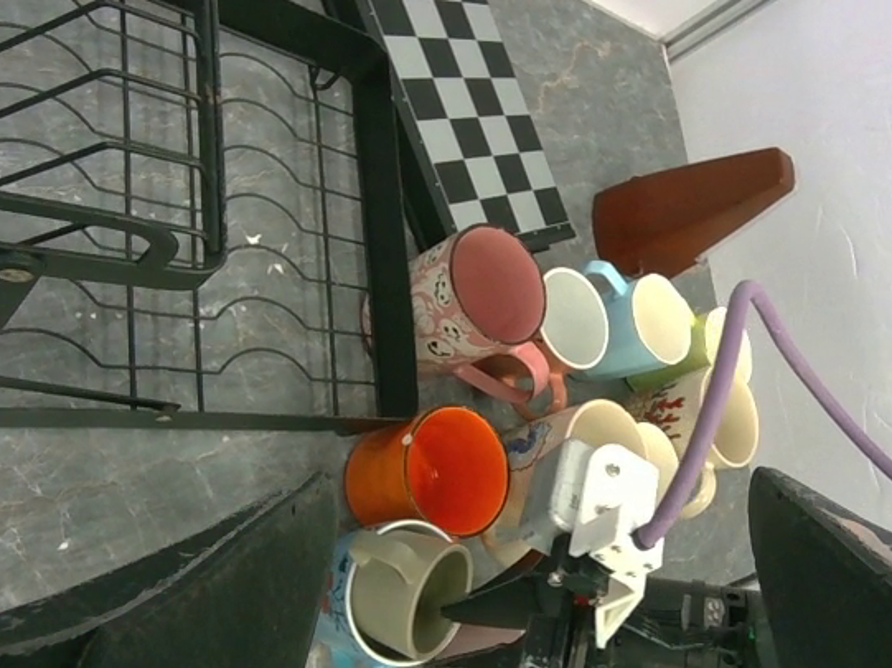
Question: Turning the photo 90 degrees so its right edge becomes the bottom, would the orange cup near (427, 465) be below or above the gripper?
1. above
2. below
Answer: 1

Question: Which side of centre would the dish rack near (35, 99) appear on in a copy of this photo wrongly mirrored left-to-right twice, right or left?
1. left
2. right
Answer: 1

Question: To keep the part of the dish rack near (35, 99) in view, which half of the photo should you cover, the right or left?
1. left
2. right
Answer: 2

